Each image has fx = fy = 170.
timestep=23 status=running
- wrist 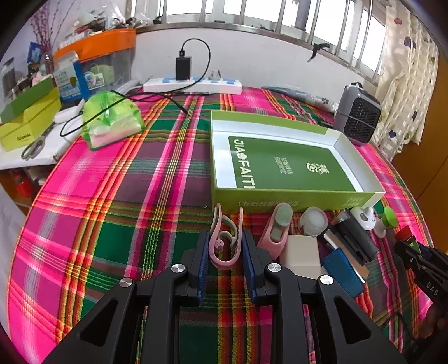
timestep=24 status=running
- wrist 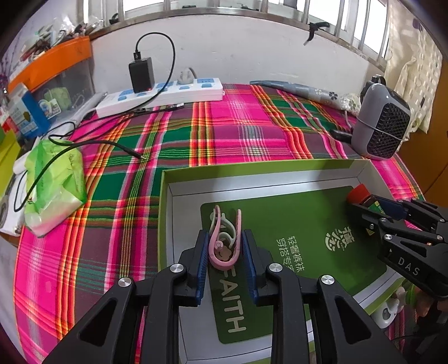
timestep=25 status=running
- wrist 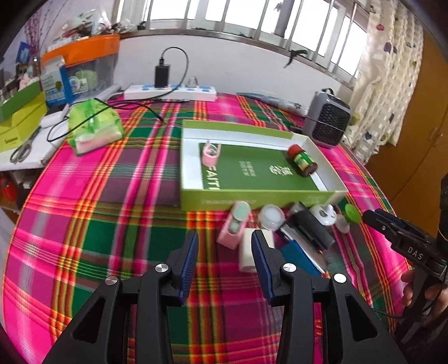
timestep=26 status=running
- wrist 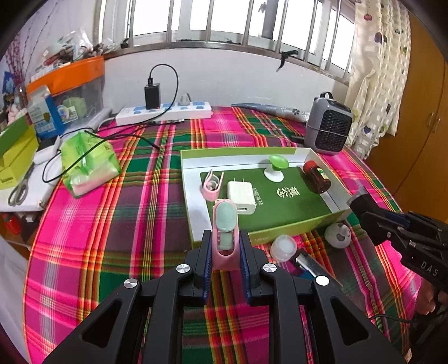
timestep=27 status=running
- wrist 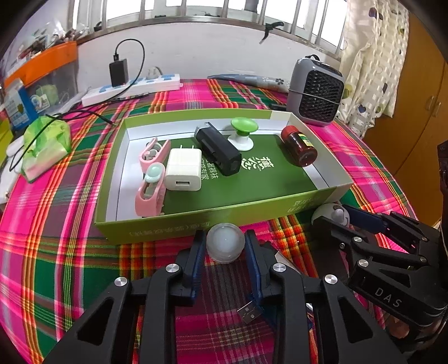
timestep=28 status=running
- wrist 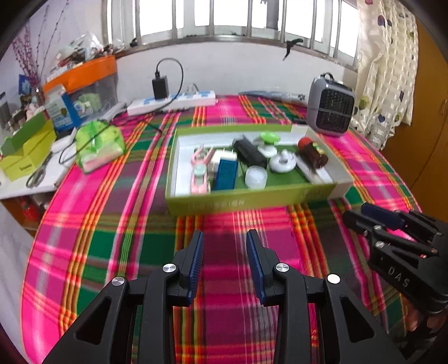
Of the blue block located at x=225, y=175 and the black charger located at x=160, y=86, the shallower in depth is the blue block.
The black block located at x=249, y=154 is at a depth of 9.0 inches.
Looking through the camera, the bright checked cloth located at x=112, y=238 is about 6.5 inches away.
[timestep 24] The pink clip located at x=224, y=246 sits 4.5 inches from the camera.
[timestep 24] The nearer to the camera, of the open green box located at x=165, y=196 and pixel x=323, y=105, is the open green box located at x=165, y=196.
